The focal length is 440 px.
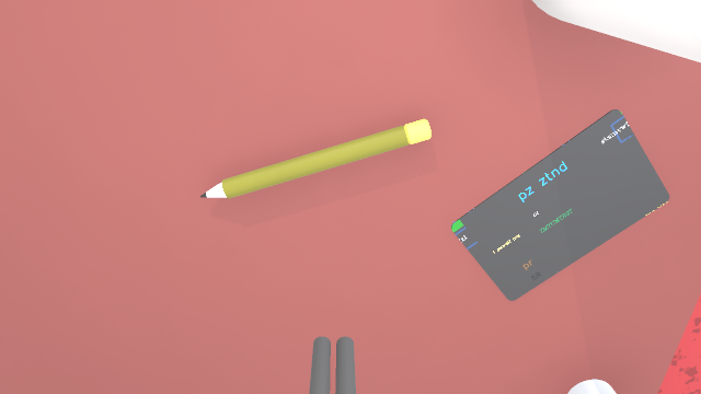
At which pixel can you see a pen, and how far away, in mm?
[321, 160], 181 mm

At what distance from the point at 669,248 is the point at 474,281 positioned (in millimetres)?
93

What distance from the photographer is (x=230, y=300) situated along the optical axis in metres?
0.21

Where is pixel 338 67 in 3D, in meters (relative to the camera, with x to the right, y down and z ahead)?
(-0.005, -0.052, 0.176)

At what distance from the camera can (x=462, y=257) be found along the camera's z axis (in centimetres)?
20.9

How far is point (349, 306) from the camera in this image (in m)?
0.22

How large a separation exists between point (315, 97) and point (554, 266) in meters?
0.14

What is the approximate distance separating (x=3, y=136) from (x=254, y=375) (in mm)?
158

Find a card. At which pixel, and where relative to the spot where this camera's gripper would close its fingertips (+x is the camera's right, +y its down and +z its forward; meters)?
(563,207), offset (0.100, -0.027, 0.119)

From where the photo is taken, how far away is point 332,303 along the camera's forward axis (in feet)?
0.71

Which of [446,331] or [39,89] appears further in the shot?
[446,331]

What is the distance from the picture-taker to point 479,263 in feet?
0.69

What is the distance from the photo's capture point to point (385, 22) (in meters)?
0.17

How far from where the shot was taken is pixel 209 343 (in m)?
0.22

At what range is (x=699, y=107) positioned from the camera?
18.6 centimetres

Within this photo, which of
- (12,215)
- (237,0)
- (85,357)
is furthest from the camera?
(85,357)

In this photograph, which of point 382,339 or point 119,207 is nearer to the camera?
point 119,207

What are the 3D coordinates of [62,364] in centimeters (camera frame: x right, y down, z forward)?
(-14.6, 8.5, 22.4)

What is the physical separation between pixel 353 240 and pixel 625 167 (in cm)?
12.5
